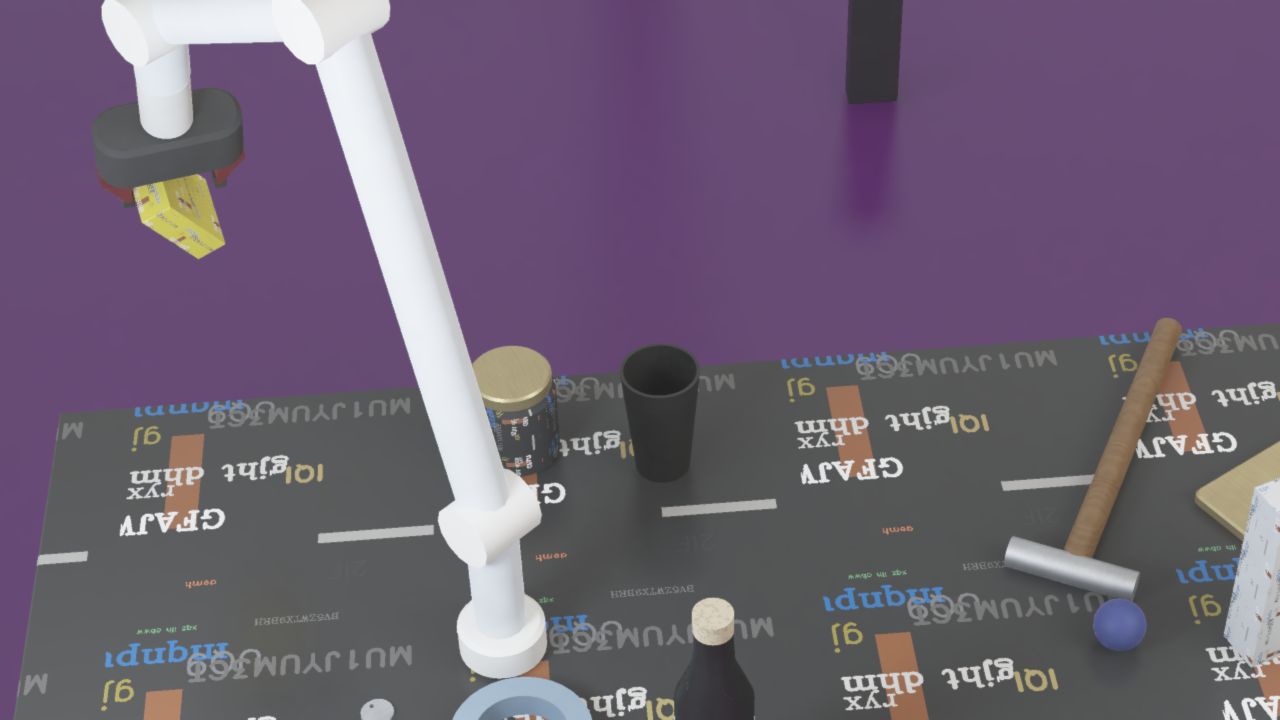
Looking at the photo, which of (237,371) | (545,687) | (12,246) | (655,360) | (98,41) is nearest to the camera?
(545,687)

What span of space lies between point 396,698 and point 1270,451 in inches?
31.50

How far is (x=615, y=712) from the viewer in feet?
6.253

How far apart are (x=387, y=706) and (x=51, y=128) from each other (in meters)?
2.109

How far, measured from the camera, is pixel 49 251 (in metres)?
3.548

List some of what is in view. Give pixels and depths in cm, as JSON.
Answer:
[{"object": "ball", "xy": [1119, 624], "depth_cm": 191.0}, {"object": "hammer", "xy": [1104, 488], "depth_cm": 203.9}]

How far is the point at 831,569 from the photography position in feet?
6.606

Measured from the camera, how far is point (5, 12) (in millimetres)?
4026

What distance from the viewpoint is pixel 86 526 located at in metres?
2.078

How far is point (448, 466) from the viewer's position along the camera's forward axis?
1811 mm

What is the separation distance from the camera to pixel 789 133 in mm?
3709

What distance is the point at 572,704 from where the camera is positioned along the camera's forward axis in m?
1.883

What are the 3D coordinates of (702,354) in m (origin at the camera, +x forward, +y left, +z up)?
(3.335, -0.089, 0.008)

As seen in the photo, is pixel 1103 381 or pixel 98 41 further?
pixel 98 41

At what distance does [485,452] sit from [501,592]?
0.461 ft

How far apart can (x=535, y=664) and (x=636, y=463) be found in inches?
9.51

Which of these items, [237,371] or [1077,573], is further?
[237,371]

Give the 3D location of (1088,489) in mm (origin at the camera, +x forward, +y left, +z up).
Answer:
(2053, -392, -113)
